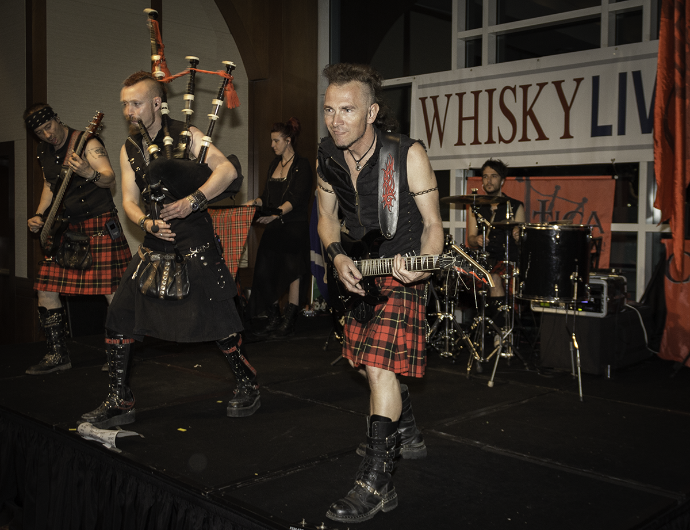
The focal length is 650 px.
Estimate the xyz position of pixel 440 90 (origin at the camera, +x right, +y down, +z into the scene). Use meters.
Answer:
(1.03, -1.88, 6.98)

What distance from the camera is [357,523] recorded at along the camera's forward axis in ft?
7.55

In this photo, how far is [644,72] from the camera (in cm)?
557

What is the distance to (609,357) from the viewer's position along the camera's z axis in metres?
4.90

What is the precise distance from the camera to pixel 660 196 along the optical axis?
5160 millimetres

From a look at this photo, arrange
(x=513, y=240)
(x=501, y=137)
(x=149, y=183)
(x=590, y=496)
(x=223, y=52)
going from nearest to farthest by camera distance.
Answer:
(x=590, y=496) < (x=149, y=183) < (x=513, y=240) < (x=501, y=137) < (x=223, y=52)

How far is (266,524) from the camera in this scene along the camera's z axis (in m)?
2.28

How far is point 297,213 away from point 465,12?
2.93 metres

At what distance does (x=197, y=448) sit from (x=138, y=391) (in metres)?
1.22

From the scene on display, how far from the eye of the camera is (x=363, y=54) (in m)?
8.02

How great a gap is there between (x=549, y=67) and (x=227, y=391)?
4.30 meters

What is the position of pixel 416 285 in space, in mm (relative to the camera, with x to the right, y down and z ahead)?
(297, 86, 2689)

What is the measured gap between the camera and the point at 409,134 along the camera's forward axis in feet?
24.1

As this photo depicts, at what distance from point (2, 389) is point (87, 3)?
4224mm

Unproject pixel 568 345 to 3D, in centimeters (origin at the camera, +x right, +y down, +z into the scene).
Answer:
(169, 61, 491)

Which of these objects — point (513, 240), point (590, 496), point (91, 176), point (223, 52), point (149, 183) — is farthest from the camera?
point (223, 52)

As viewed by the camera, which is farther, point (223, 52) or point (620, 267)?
point (223, 52)

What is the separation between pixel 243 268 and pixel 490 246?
331cm

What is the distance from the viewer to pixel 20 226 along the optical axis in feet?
21.6

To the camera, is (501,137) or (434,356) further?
(501,137)

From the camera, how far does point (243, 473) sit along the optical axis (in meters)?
2.76

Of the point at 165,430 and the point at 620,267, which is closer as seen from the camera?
the point at 165,430

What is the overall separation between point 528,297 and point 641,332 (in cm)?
140
